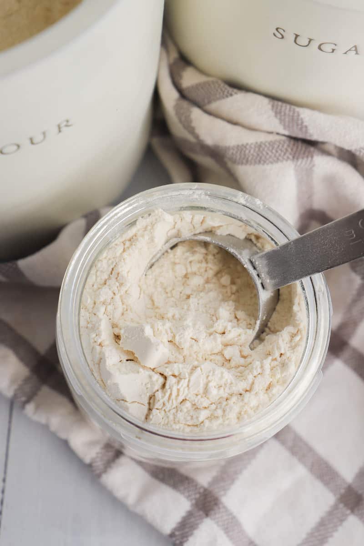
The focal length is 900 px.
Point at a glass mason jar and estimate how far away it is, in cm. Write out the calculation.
Location: (155, 435)
Edges: (183, 184), (189, 461)
Apparent span = √((189 - 183)² + (461 - 184)²) = 277 px
True span ≈ 9.3 cm
Depth = focal length × true span / apparent span = 900 × 9.3 / 277 = 30.2 cm
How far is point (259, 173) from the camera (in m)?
0.34
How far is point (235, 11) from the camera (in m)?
0.29
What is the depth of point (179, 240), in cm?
31.7
